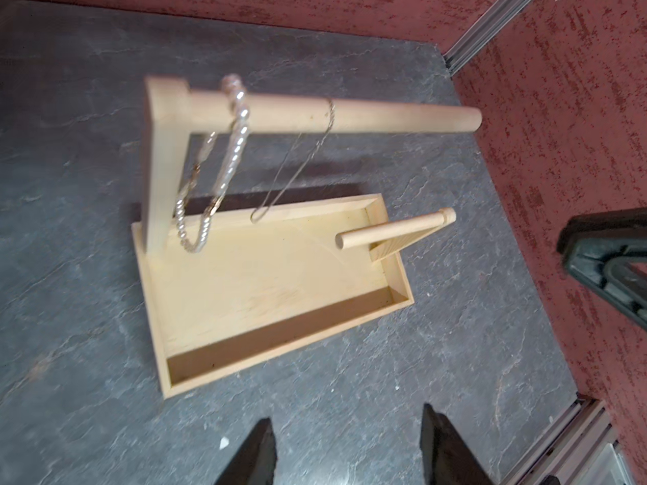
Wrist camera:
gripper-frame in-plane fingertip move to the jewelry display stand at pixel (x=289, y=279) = Left: 75 mm, down: 143 mm
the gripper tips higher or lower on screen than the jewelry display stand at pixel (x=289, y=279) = Lower
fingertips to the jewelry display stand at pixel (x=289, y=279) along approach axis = 290 mm
